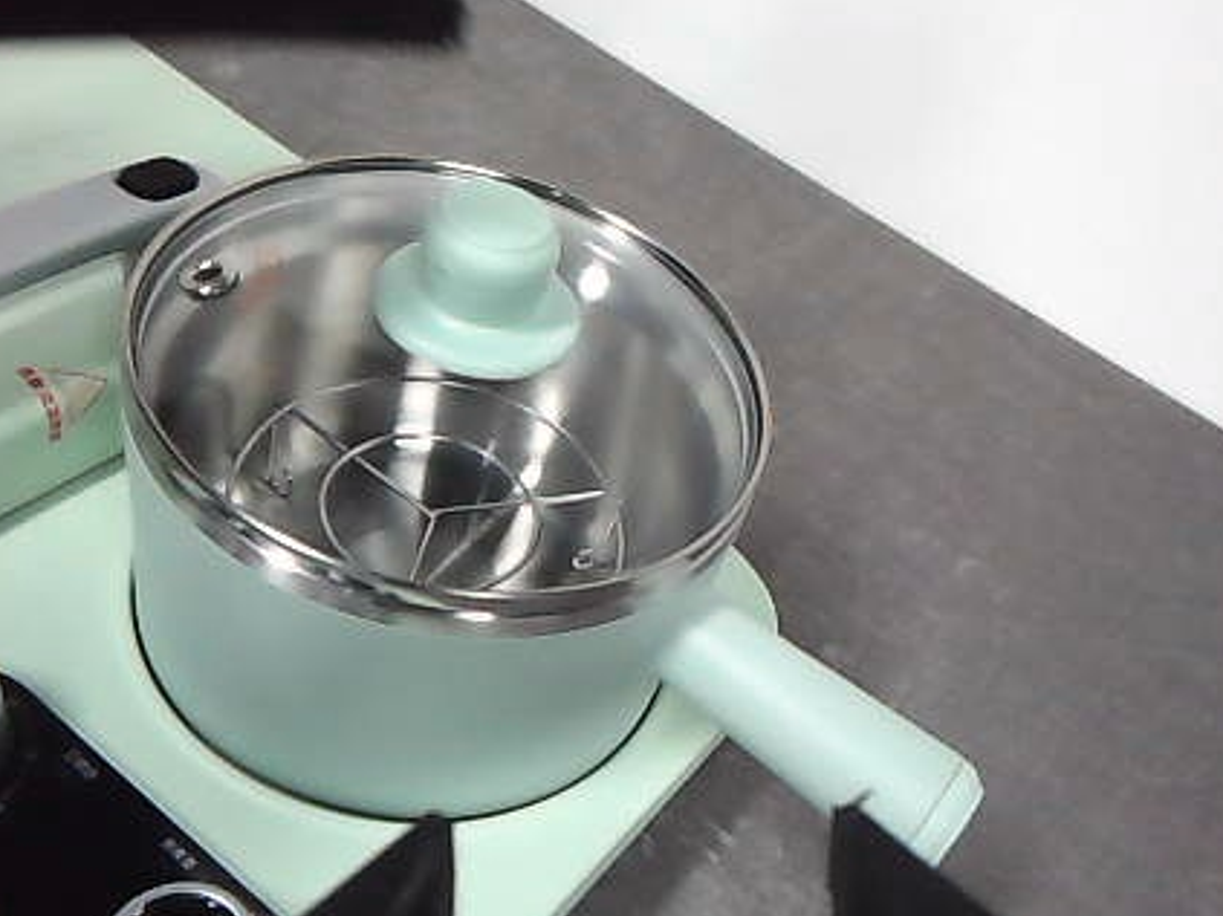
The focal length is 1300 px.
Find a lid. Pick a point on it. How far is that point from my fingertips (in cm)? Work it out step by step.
Where the fingertips would meet: at (649, 854), depth: about 12.3 cm
Lid: at (547, 351), depth: about 30.1 cm
Ahead = object depth - fingertip depth = 30.1 - 12.3 = 17.8 cm
Right of the fingertips: about -2.2 cm
Down from the fingertips: about -7.4 cm
Straight-line distance = sqrt(ahead^2 + right^2 + down^2) = sqrt(17.8^2 + (-2.2)^2 + (-7.4)^2) = 19.4 cm
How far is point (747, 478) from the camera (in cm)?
31.6
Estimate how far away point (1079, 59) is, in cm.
60.7
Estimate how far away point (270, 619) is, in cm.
28.2
